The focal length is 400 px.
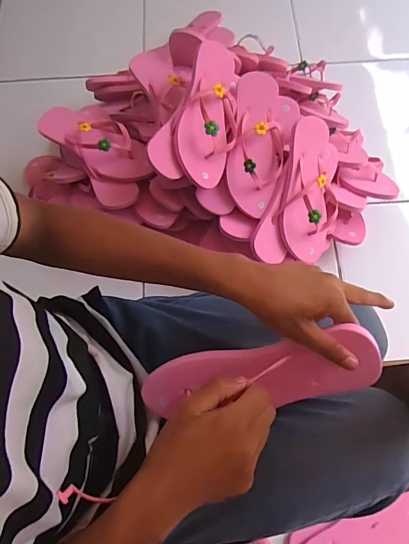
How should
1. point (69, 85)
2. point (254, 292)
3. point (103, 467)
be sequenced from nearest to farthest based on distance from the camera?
1. point (254, 292)
2. point (103, 467)
3. point (69, 85)

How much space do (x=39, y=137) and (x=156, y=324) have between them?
2.387 feet

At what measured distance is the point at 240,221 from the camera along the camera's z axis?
707 millimetres

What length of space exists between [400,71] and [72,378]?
1083 millimetres

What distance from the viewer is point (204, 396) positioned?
14.38 inches

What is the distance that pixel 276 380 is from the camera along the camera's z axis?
0.409 meters

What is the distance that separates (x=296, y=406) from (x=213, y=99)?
48.5cm

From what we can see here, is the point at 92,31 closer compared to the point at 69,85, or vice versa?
the point at 69,85

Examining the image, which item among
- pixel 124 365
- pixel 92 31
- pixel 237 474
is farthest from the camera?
pixel 92 31

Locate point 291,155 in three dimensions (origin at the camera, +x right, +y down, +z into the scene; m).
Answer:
(0.151, -0.202, 0.684)

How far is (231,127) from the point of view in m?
0.680

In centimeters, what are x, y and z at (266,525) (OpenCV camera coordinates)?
(6.3, 25.8, 42.5)

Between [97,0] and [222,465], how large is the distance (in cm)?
126.7

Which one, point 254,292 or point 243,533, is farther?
point 243,533

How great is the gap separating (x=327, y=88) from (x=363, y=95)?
0.864 feet

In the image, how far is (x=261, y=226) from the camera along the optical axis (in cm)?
69.7

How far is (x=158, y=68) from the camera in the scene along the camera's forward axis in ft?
2.347

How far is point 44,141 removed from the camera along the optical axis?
3.295 feet

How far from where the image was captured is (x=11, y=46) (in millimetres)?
1251

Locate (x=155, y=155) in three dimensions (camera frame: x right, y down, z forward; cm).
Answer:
(-7.7, -18.4, 63.1)

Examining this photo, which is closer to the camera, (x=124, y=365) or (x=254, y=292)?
(x=254, y=292)

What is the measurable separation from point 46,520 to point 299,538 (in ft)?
1.579

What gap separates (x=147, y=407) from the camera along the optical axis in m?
0.464
